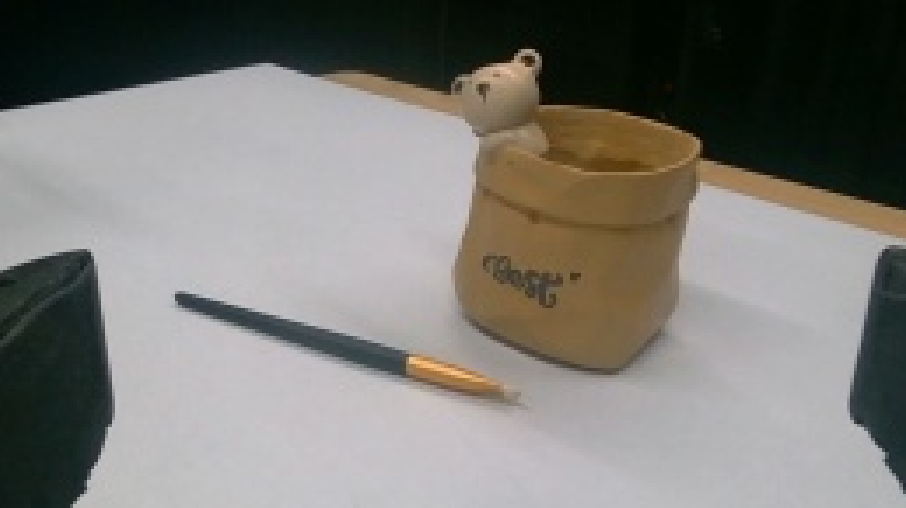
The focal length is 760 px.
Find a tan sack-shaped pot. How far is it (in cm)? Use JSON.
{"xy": [571, 236], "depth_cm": 25.2}
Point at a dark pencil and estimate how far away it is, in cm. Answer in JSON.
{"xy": [344, 345], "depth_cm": 27.9}
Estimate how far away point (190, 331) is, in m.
0.296
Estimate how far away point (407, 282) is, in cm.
33.6
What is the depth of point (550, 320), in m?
0.267
